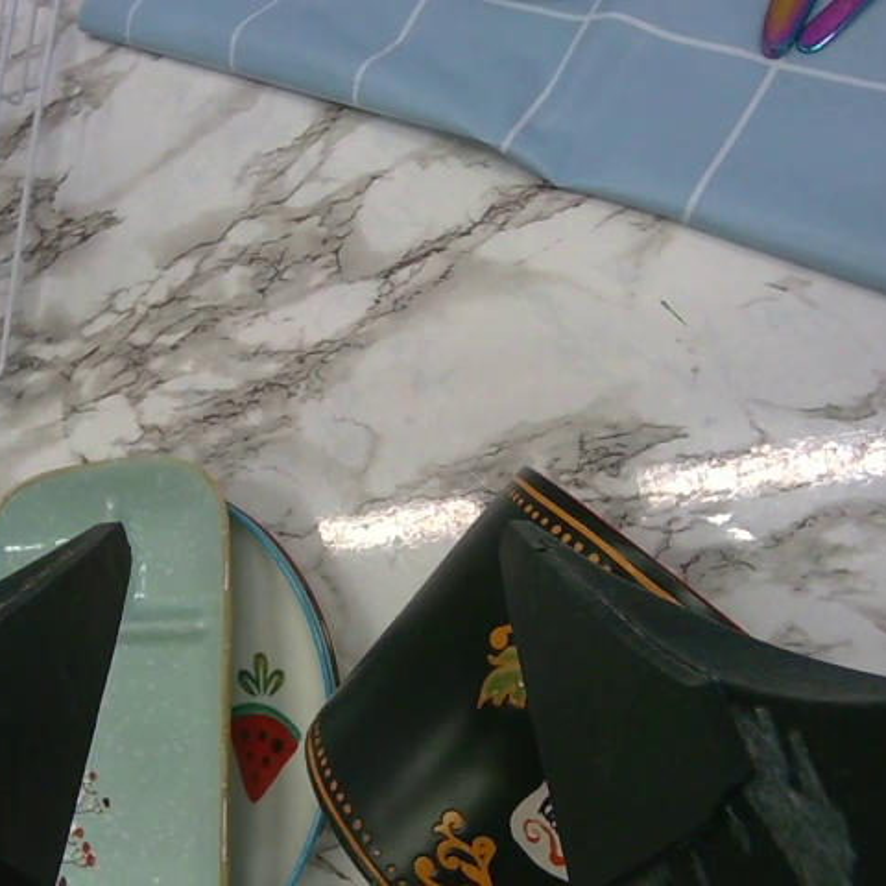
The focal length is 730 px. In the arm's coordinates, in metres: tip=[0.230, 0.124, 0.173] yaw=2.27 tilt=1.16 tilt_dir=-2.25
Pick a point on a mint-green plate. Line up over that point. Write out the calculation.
Mint-green plate: at (148, 822)
Going straight down, the gripper lands at: (426, 571)
Offset right in the picture ~ -0.135 m
Offset up in the picture ~ -0.093 m
Picture right, in the arm's axes = (cos(yaw), sin(yaw)) = (cos(2.27), sin(2.27)) = (-0.644, 0.765)
Picture up, in the arm's axes = (-sin(yaw), cos(yaw)) = (-0.765, -0.644)
Move = offset right * picture right + offset up * picture up = -0.135 * (-0.644, 0.765) + (-0.093) * (-0.765, -0.644) = (0.158, -0.043) m
New position = tip + move = (0.230, 0.124) + (0.158, -0.043) = (0.388, 0.081) m
Distance to move = sqrt(0.158**2 + (-0.043)**2) = 0.164 m
Lined up before the move (within 0.02 m)? 0.164 >= 0.02, so no
